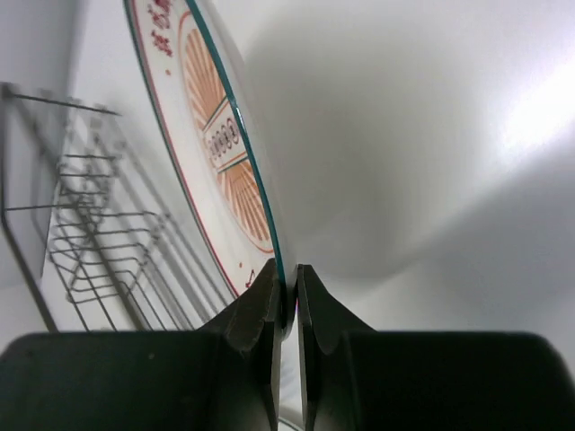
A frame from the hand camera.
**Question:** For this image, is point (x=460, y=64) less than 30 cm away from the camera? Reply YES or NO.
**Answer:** YES.

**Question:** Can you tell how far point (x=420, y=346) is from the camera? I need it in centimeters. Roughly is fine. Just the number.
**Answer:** 3

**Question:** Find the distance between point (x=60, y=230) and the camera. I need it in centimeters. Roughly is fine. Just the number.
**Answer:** 69

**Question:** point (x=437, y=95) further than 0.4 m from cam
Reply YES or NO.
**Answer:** NO.

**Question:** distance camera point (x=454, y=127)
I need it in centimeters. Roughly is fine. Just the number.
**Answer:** 18

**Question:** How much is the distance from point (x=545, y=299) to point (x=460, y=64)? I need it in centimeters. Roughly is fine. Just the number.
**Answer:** 12

